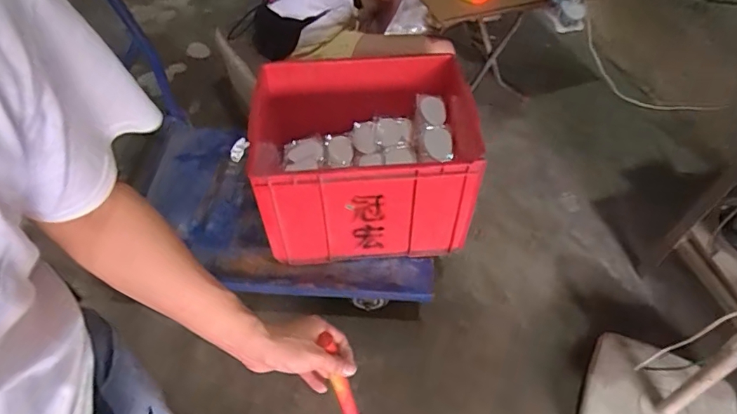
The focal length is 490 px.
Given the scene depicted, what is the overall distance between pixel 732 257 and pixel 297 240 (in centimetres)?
110.8

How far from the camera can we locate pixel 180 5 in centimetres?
255.4

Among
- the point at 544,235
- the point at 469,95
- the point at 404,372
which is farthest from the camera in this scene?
the point at 544,235

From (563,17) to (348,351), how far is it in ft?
3.84

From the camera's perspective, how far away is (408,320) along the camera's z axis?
4.794 feet

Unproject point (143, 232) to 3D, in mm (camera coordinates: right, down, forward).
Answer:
(-219, 25, 481)

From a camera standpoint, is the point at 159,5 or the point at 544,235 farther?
the point at 159,5

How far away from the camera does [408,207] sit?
1.22 metres

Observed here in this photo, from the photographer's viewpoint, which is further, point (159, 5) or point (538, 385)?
point (159, 5)

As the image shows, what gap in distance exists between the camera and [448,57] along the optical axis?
128.3 cm

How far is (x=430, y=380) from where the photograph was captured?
54.92 inches

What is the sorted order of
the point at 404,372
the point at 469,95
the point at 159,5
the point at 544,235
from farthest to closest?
1. the point at 159,5
2. the point at 544,235
3. the point at 404,372
4. the point at 469,95

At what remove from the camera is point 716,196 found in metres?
1.19

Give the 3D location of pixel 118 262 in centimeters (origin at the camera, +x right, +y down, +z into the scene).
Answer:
(-24.7, 5.5, 48.8)

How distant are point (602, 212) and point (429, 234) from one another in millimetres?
718

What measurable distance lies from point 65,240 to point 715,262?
144.1 cm

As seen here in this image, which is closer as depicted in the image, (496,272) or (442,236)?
(442,236)

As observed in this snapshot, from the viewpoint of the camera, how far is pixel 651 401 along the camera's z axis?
1.29 metres

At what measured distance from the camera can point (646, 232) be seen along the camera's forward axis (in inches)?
62.65

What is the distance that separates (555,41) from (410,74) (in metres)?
1.04

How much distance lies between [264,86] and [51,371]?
41.73 inches

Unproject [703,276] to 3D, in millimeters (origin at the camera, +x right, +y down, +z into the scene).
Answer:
(898, 187, 1326)

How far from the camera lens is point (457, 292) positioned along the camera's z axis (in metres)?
1.50
